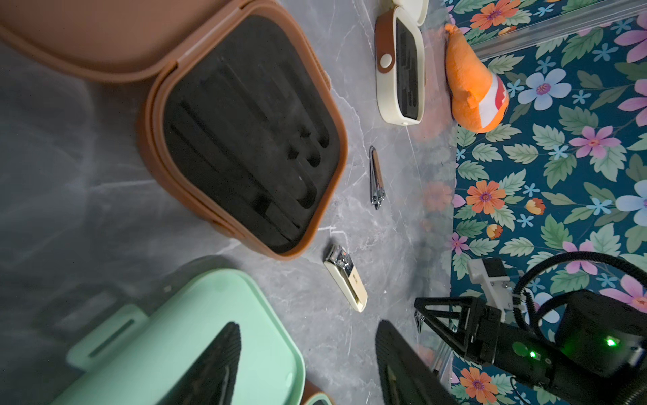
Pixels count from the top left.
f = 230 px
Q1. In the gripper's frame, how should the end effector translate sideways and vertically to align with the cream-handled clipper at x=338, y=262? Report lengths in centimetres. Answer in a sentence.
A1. It's 2.0 centimetres right and 3.5 centimetres down.

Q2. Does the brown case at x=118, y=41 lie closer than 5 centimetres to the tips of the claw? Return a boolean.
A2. false

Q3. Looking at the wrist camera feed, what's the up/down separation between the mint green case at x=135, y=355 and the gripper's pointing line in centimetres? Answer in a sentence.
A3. That's 0.6 centimetres down, gripper frame.

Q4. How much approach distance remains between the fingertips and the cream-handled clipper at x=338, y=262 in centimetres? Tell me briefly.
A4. Around 8.2 centimetres forward.

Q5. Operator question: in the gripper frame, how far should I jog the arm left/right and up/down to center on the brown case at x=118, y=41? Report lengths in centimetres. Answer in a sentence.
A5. Go 6.3 centimetres left and 9.9 centimetres up.

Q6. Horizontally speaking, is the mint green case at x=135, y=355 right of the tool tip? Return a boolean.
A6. false

